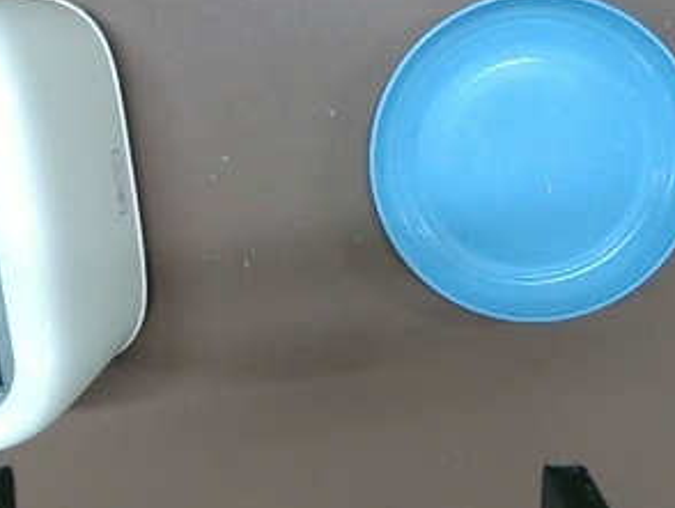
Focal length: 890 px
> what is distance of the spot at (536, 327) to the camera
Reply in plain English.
Along the camera's viewing axis, the spot at (536, 327) is 57 centimetres out.
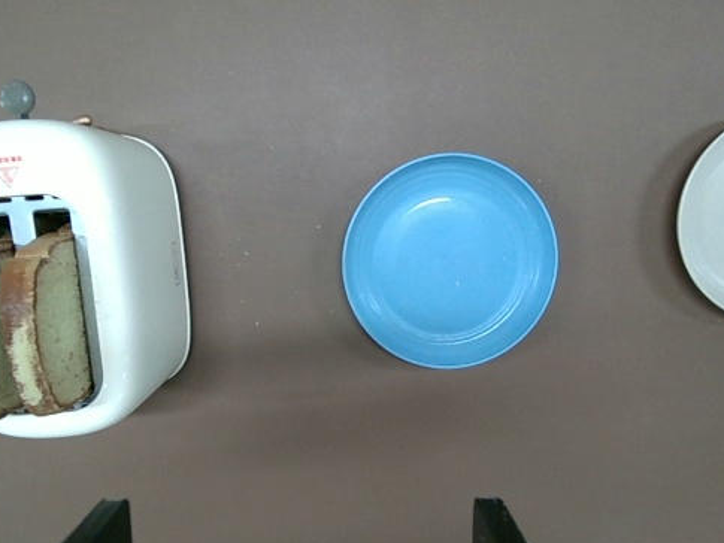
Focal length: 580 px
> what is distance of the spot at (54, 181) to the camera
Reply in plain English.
Along the camera's viewing axis, the spot at (54, 181) is 38 centimetres out.
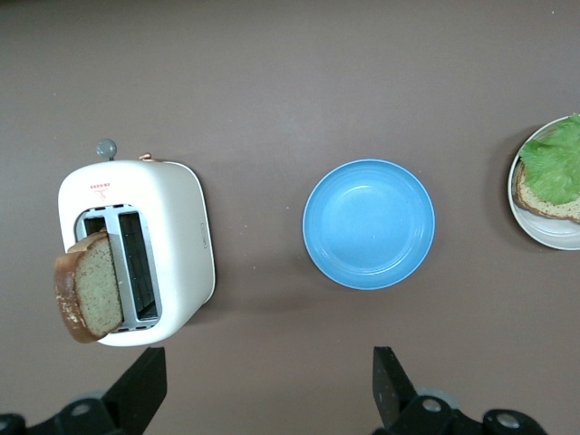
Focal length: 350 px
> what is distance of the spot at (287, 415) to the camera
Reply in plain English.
Along the camera's viewing axis, the spot at (287, 415) is 59 centimetres out.
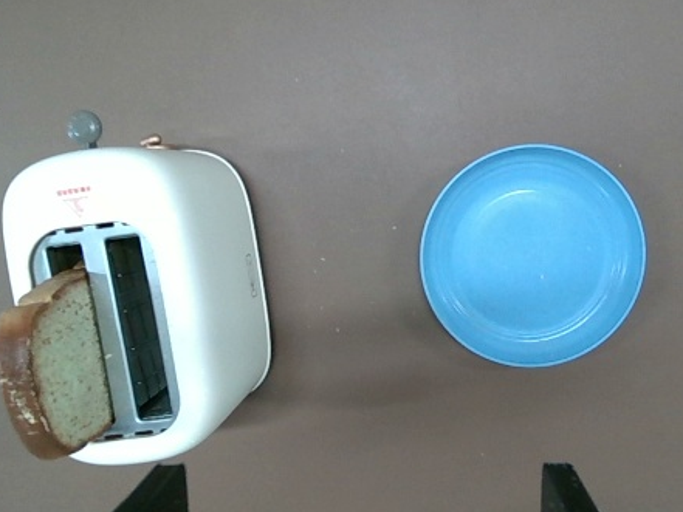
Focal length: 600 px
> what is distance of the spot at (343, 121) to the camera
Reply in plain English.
Along the camera's viewing axis, the spot at (343, 121) is 55 centimetres out.
